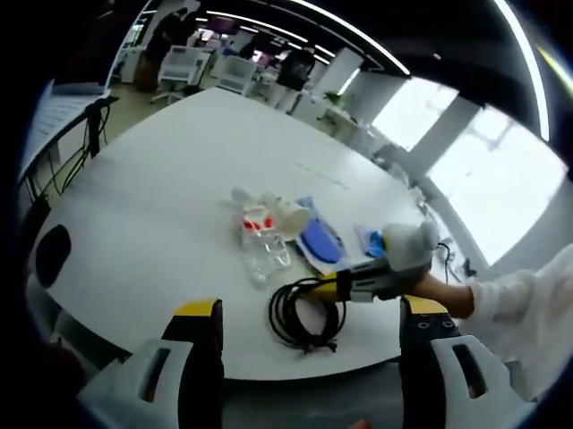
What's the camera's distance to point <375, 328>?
Close to 31.7 cm.
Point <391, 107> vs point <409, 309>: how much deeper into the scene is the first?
By about 336.6 cm.
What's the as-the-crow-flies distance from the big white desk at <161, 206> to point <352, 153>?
Straight line: 110.5 cm.
